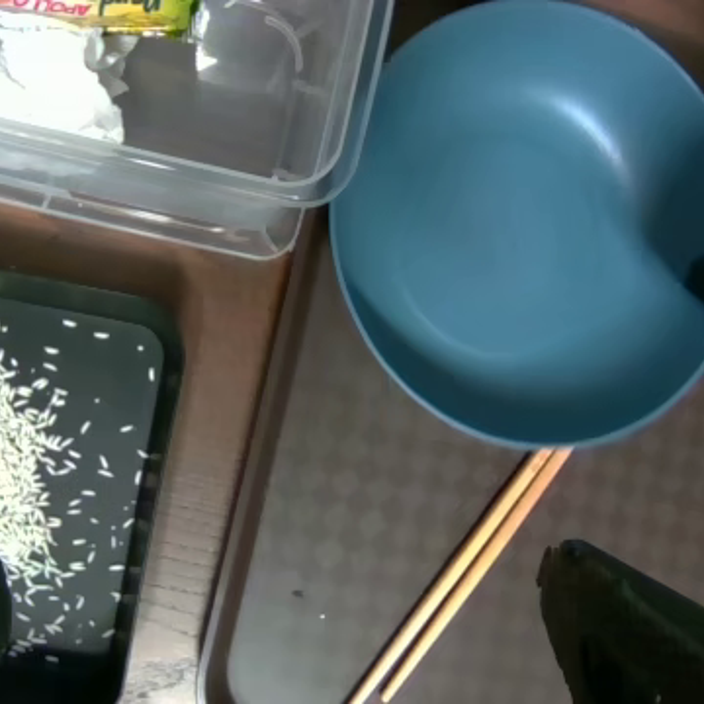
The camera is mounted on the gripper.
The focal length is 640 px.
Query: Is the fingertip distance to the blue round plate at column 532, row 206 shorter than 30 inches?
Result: yes
